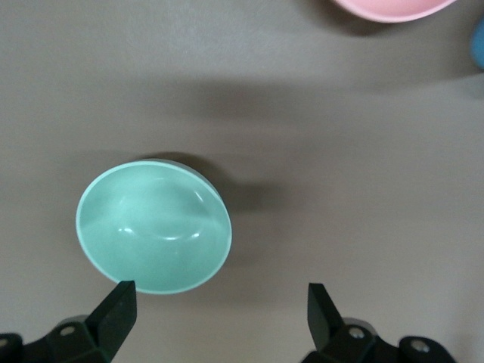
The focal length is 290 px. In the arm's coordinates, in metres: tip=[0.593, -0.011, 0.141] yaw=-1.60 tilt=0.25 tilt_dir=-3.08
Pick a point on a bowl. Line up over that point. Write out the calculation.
Bowl: pixel (154, 226)
Where the gripper would land: (228, 191)
Offset right in the image ≈ -0.077 m
Offset up in the image ≈ -0.034 m
Image right, in the arm's axes = (cos(yaw), sin(yaw)) = (cos(-1.60), sin(-1.60)) = (-0.029, -1.000)
Image up, in the arm's axes = (-sin(yaw), cos(yaw)) = (1.000, -0.029)
Move = offset right × image right + offset up × image up = -0.077 × (-0.029, -1.000) + (-0.034) × (1.000, -0.029) = (-0.032, 0.078) m
Target = tip + move = (0.593, -0.011) + (-0.032, 0.078) = (0.561, 0.067) m
Length of the move = √((-0.032)² + 0.078²) = 0.084 m
Lined up before the move (within 0.02 m)? 0.084 ≥ 0.02, so no
